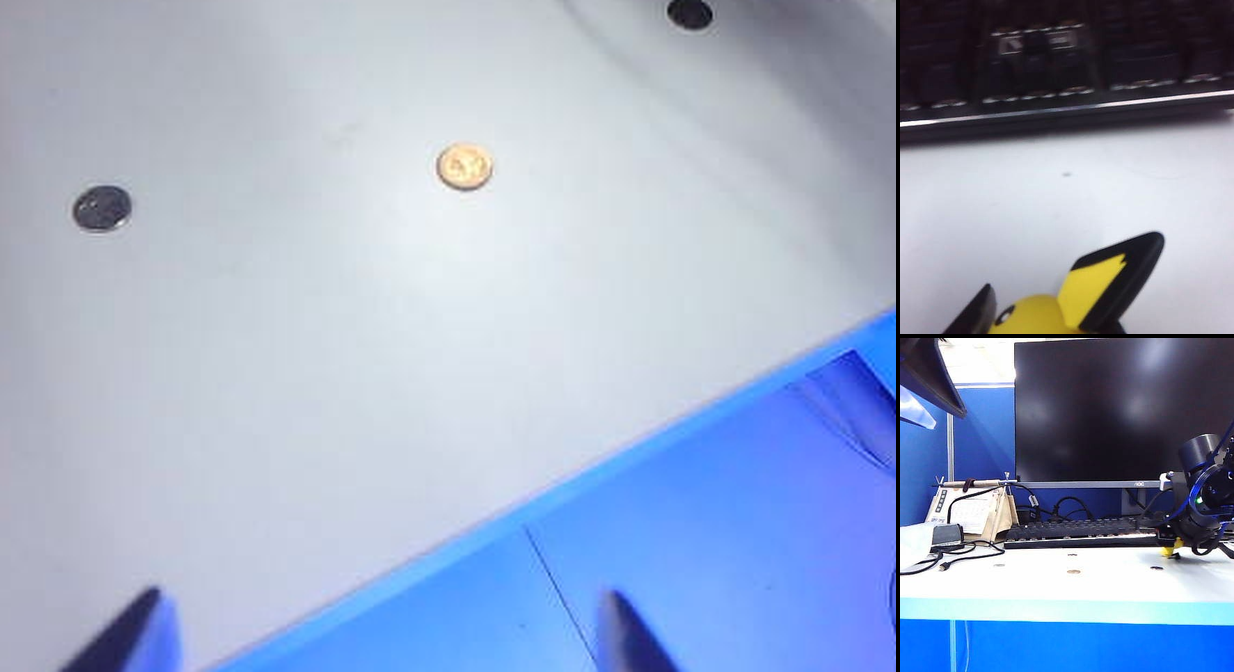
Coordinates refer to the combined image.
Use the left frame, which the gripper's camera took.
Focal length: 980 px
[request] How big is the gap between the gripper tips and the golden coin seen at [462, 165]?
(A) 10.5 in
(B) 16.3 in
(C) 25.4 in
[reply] (A)
